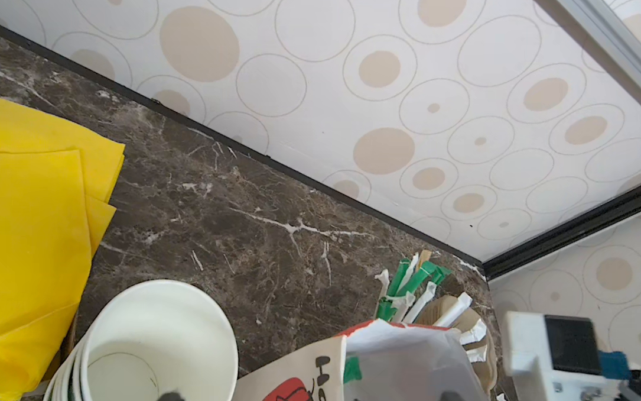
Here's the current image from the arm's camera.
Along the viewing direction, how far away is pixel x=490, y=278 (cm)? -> around 94.8 centimetres
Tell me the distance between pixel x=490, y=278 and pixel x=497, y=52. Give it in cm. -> around 56.2 centimetres
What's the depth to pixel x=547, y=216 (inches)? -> around 32.4 inches
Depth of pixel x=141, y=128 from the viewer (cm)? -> around 52.6 centimetres
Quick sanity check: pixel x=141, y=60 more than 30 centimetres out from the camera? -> yes
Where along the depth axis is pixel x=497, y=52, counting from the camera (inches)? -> around 21.4 inches
